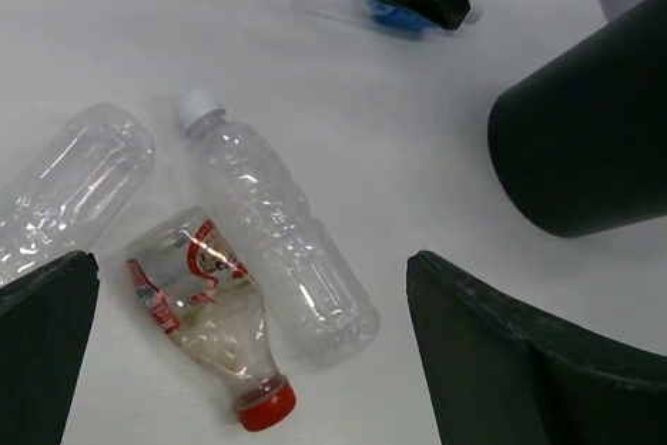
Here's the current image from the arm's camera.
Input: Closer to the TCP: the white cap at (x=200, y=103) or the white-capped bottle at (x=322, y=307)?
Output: the white-capped bottle
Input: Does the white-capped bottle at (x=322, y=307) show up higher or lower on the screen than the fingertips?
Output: lower
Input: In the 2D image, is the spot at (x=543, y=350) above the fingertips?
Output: no
